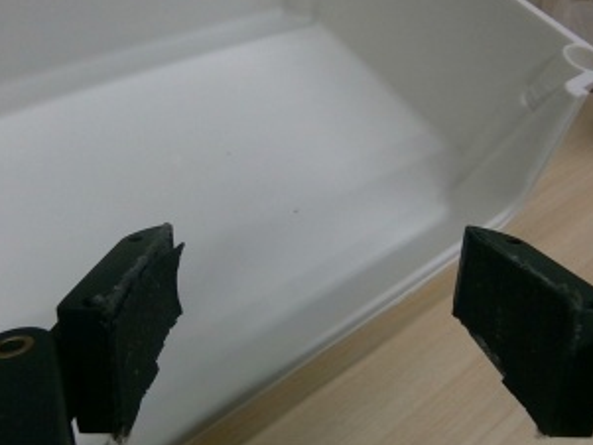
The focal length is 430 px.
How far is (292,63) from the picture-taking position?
26.1 cm

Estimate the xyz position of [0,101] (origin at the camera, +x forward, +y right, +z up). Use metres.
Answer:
(0.209, -0.150, 0.062)

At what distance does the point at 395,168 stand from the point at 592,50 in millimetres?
94

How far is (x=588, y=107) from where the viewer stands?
286 mm

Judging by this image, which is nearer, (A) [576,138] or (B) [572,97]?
(B) [572,97]

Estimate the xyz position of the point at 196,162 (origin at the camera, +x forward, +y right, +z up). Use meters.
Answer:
(0.210, -0.050, 0.030)

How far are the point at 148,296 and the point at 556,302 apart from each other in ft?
0.236

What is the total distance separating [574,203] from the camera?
0.778 ft

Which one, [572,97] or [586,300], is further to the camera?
[572,97]

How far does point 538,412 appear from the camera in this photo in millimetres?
76

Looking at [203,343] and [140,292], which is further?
[203,343]

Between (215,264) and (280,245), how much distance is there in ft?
0.100

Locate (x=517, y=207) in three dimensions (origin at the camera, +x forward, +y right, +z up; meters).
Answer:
(0.188, 0.095, 0.006)

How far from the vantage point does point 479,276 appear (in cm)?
9.3

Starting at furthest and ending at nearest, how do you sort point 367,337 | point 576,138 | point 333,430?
point 576,138 > point 367,337 > point 333,430

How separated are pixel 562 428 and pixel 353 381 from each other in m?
0.100

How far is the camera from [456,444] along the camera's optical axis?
0.160 meters

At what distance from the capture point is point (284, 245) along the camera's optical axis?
0.194 meters

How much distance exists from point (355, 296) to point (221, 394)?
63 millimetres

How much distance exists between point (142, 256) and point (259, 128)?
0.522 feet

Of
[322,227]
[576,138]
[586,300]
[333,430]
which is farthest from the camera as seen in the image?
[576,138]

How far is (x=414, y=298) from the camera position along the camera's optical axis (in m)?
0.190

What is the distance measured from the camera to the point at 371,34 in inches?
10.03
